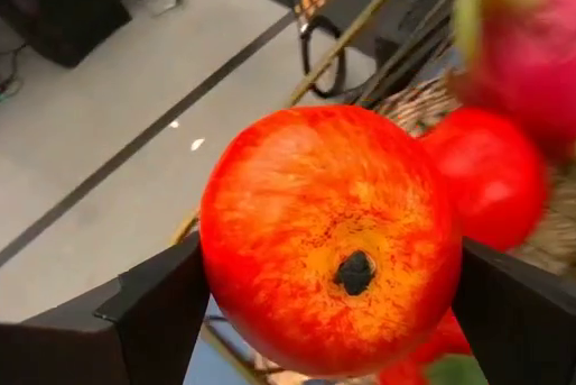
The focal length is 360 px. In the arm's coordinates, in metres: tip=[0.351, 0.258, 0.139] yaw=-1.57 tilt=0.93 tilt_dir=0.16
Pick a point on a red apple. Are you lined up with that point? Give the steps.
Red apple: at (331, 237)
Going straight down, the gripper lands at: (326, 253)
Error right in the image ≈ 0.005 m
Error up in the image ≈ -0.008 m (measured in the arm's xy plane; from this camera angle, the point appears above the landing spot)
Image right, in the arm's axes = (cos(yaw), sin(yaw)) = (cos(-1.57), sin(-1.57)) = (0.001, -1.000)
Image up, in the arm's axes = (-sin(yaw), cos(yaw)) = (1.000, 0.001)
Move = error right · image right + error up · image up = 0.005 · (0.001, -1.000) + (-0.008) · (1.000, 0.001) = (-0.008, -0.005) m
New position = tip + move = (0.351, 0.258) + (-0.008, -0.005) = (0.343, 0.253) m
Length of the move = √((-0.008)² + (-0.005)²) = 0.009 m
Lined up (within 0.02 m)? 0.009 < 0.02, so yes
